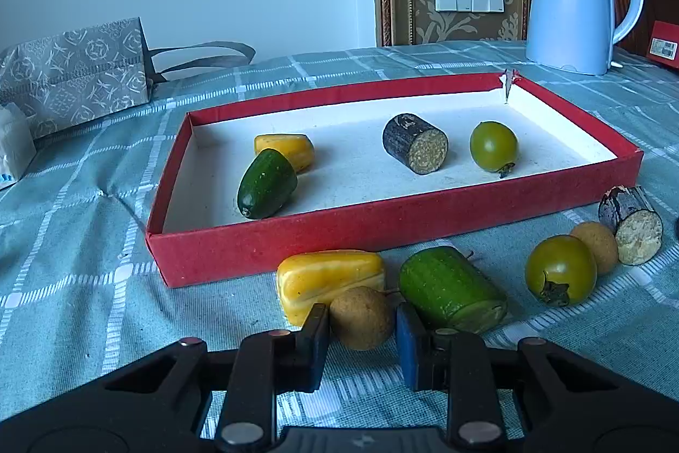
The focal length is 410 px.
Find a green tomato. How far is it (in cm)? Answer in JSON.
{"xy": [494, 146], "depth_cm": 26.3}
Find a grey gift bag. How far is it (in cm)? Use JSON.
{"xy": [74, 73], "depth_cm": 39.7}
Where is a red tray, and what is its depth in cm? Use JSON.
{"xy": [399, 225], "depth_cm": 20.3}
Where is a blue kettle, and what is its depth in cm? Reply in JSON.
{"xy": [578, 3], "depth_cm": 50.4}
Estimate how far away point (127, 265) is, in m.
0.21
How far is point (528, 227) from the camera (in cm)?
22.4
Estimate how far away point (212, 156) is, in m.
0.31
